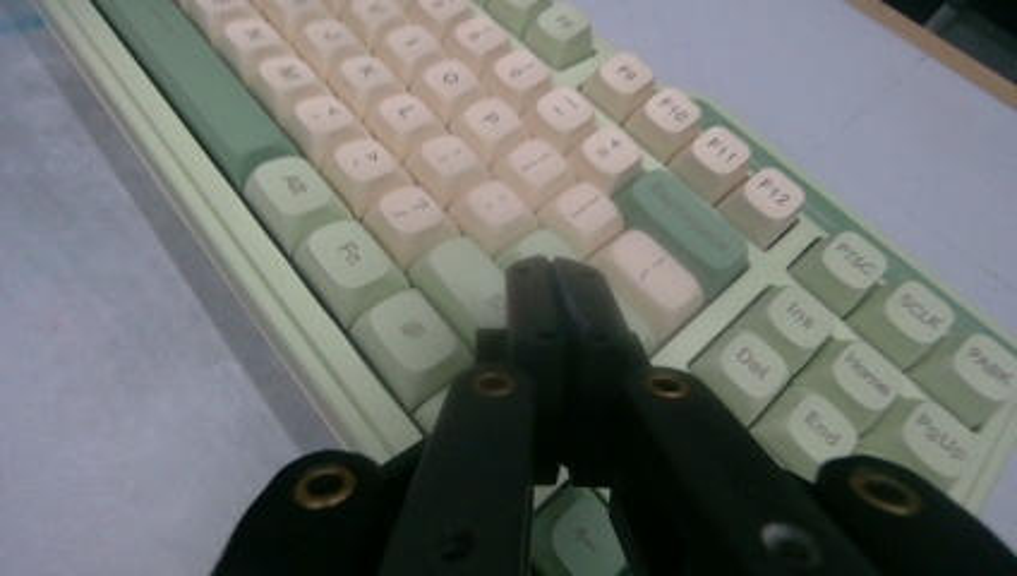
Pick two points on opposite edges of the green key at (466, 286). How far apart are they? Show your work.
Real span ≈ 1.6 cm
Edges: (440, 310), (492, 264)
Apparent span = √((492 - 440)² + (310 - 264)²) = 69 px
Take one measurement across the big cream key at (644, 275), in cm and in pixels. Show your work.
Real span ≈ 2.6 cm
Edges: (614, 241), (685, 320)
Apparent span = √((685 - 614)² + (320 - 241)²) = 106 px
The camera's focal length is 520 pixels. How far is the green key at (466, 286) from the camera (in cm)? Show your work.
Depth = focal length · real span / apparent span = 520 · 1.6 / 69 = 12.1 cm
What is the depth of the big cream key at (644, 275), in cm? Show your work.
Depth = focal length · real span / apparent span = 520 · 2.6 / 106 = 12.8 cm
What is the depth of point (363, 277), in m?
0.114
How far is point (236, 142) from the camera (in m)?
0.127
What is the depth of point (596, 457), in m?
0.079
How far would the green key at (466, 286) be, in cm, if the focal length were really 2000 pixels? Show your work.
Depth = focal length · real span / apparent span = 2000 · 1.6 / 69 = 46.4 cm
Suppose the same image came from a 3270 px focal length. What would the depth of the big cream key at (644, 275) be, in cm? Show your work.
Depth = focal length · real span / apparent span = 3270 · 2.6 / 106 = 80.2 cm
